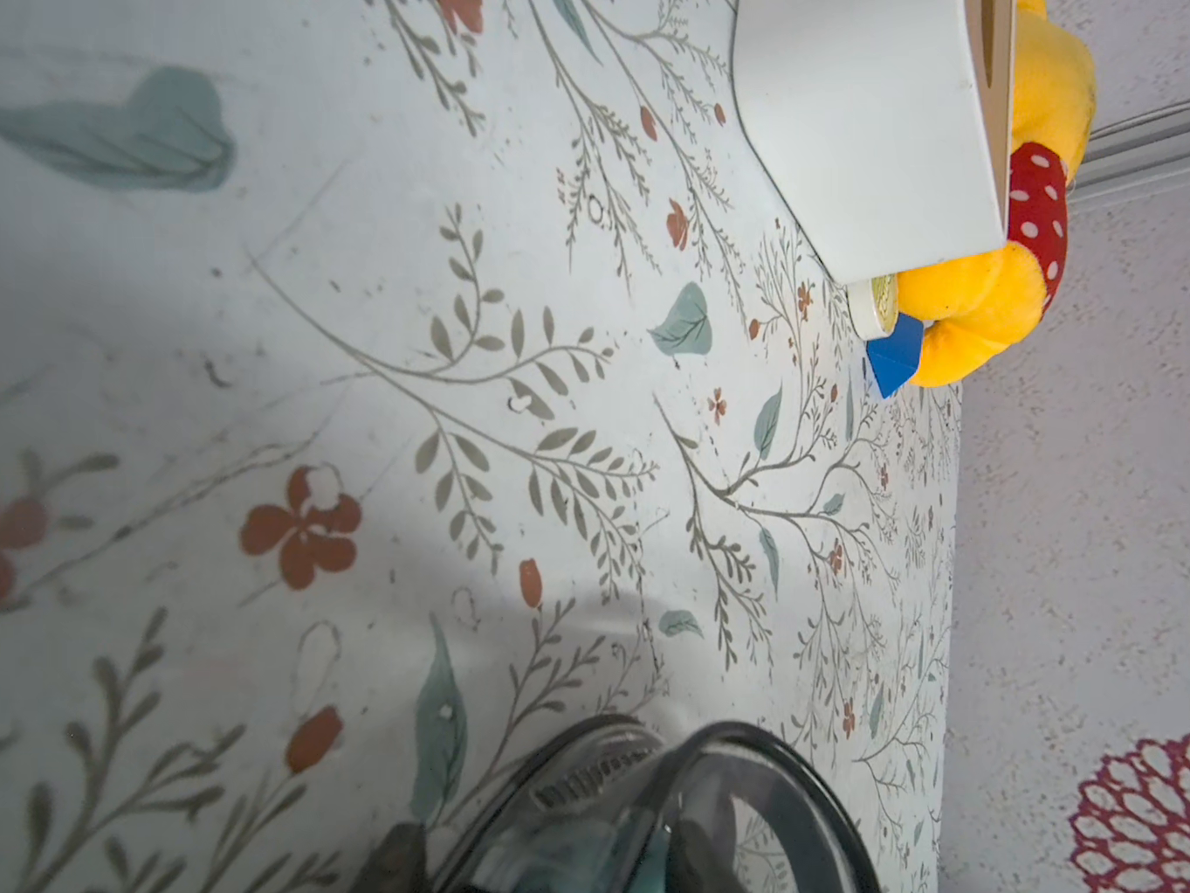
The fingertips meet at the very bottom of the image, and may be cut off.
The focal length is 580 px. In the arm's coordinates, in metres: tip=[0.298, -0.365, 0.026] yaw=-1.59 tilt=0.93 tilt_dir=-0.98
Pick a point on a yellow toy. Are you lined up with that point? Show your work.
Yellow toy: at (988, 293)
Spot straight below the gripper: (498, 819)
Offset right in the image ≈ 0.296 m
Offset up in the image ≈ 0.160 m
Image right, in the arm's axes = (cos(yaw), sin(yaw)) = (cos(-1.59), sin(-1.59)) = (-0.019, -1.000)
Image up, in the arm's axes = (-sin(yaw), cos(yaw)) = (1.000, -0.019)
Move = offset right × image right + offset up × image up = 0.296 × (-0.019, -1.000) + 0.160 × (1.000, -0.019) = (0.154, -0.299) m
New position = tip + move = (0.298, -0.365) + (0.154, -0.299) = (0.452, -0.664) m
Distance to move = √(0.154² + (-0.299)²) = 0.336 m
Lined up (within 0.02 m)? 0.336 ≥ 0.02, so no
